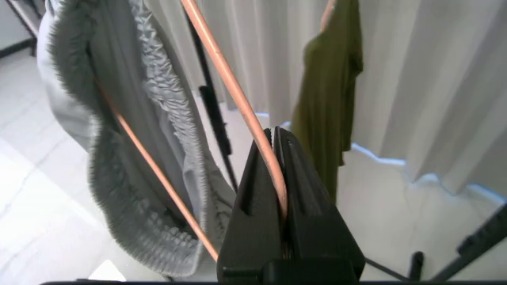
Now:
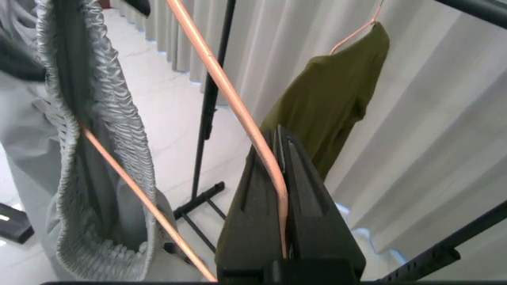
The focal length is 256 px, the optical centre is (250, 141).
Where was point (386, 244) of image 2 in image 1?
[461, 182]
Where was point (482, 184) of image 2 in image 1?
out of view
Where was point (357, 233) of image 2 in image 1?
[423, 181]
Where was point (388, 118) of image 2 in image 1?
[409, 51]
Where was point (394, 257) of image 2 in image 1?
[476, 191]
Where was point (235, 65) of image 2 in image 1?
[231, 64]
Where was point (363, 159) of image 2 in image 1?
[399, 105]
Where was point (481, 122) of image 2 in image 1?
out of view
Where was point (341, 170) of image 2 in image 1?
[379, 125]
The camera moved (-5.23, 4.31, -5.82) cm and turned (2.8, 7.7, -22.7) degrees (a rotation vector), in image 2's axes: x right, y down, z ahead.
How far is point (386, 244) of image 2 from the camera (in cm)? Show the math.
Match in image 1: (461, 182)
Lens distortion: too large to triangulate
Depth ≈ 127.5 cm
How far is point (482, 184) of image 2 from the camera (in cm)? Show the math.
Match in image 1: out of view, so can't triangulate
Depth ≈ 92.9 cm
